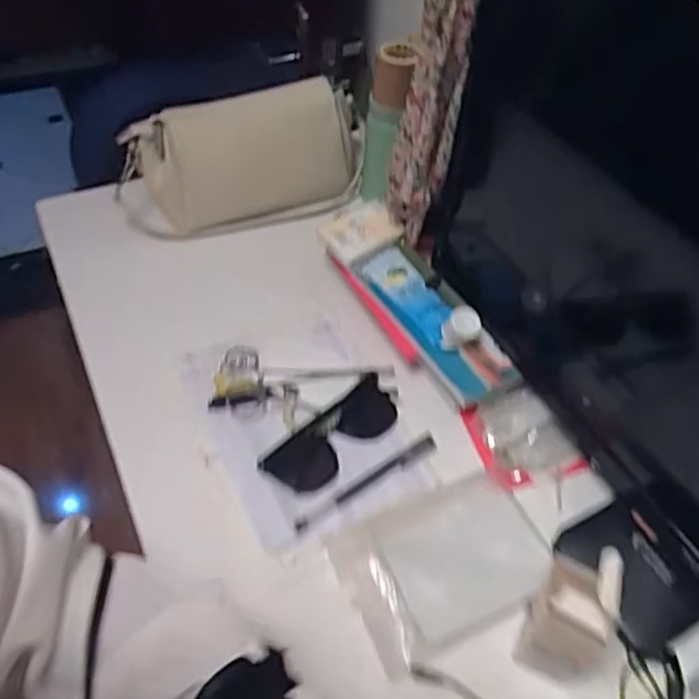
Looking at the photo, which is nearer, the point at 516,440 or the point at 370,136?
the point at 516,440

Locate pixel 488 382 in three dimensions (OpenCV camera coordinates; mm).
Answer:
(120, 29, 590)

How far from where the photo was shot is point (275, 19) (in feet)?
2.68

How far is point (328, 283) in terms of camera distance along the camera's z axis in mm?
692

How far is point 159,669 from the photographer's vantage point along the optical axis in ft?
1.09

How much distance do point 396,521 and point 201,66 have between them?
730 mm

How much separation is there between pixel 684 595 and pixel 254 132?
0.57 m

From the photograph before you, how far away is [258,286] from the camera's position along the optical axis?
696 millimetres

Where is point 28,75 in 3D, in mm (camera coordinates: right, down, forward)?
(-808, -690, 1725)

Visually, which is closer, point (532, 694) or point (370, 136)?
point (532, 694)

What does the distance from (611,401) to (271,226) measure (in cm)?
38.8

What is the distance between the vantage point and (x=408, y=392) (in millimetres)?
617

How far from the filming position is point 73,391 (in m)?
1.72

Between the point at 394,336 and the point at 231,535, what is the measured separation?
0.23 metres

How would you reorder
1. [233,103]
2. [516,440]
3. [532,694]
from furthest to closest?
1. [233,103]
2. [516,440]
3. [532,694]

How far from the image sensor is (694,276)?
28.32 inches

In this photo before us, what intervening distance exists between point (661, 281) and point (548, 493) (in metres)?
0.29

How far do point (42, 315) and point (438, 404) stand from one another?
4.647 ft

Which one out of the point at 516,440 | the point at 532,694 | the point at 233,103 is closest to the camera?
the point at 532,694

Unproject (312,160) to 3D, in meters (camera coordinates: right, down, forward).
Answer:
(-0.041, -0.207, 0.748)

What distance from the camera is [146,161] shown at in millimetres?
710

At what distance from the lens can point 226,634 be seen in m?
0.34

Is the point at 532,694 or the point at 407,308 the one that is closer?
the point at 532,694
